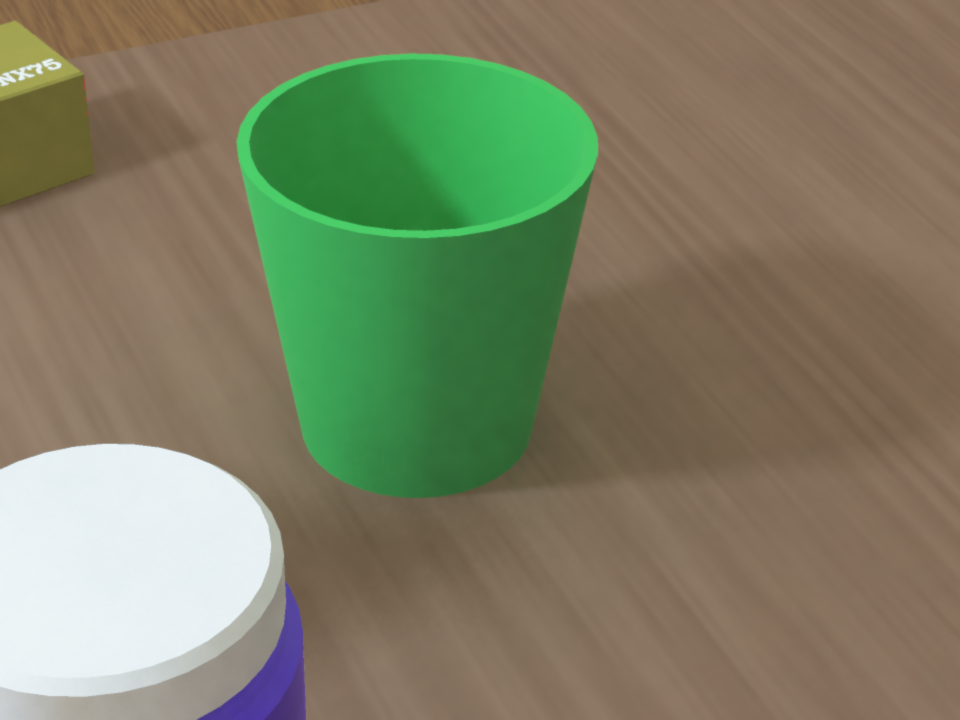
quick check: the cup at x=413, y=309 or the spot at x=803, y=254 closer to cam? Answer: cup at x=413, y=309
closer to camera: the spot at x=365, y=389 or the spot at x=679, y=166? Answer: spot at x=365, y=389
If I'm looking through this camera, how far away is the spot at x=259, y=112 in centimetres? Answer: 52.7
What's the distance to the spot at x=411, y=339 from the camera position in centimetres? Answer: 50.5
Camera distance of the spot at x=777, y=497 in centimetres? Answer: 54.9
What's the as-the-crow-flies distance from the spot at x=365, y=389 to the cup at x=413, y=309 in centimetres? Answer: 3.1
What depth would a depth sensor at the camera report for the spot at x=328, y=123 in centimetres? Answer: 55.0
